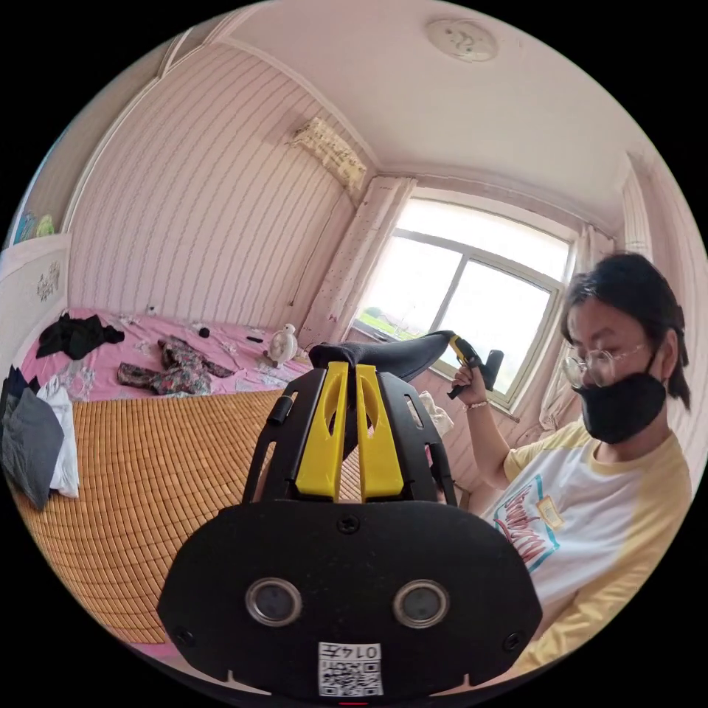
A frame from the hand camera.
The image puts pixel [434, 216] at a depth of 2.21 m.
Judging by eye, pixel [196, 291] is 1.49 m from the camera.
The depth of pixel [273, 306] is 2.28 m.
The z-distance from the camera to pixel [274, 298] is 2.24 m.
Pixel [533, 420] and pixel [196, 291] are 3.35 m apart.
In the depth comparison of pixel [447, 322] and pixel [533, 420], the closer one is pixel [533, 420].
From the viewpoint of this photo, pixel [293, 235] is 1.98 m away.
